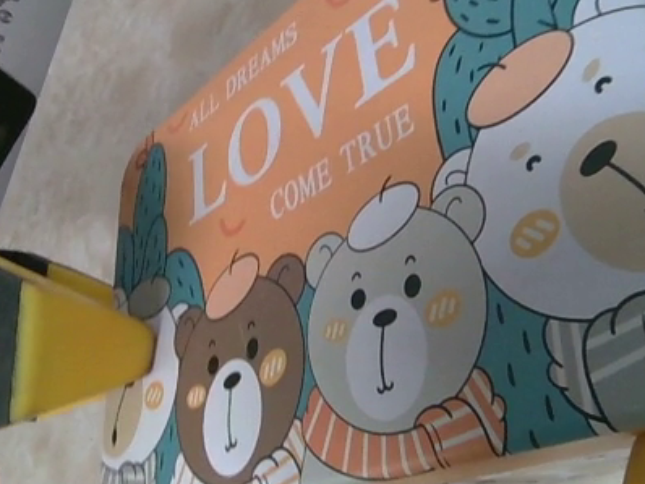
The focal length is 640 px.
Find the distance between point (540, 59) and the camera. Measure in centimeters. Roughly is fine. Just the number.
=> 11
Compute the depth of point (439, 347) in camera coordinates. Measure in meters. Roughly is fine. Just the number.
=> 0.11
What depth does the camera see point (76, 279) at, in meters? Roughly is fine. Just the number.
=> 0.23
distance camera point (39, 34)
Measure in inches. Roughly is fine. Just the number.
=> 27
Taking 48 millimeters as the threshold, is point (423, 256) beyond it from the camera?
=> yes
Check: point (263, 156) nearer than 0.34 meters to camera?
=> yes
